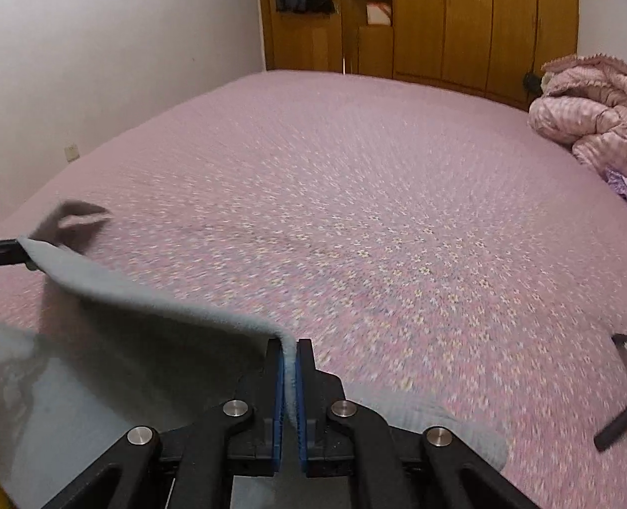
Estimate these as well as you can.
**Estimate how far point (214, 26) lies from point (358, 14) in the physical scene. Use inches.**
41.6 in

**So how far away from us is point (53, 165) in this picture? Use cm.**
95.2 cm

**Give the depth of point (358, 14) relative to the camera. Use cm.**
169.7 cm

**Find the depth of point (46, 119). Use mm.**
845 mm

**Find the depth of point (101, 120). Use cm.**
114.7 cm

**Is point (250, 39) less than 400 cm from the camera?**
yes

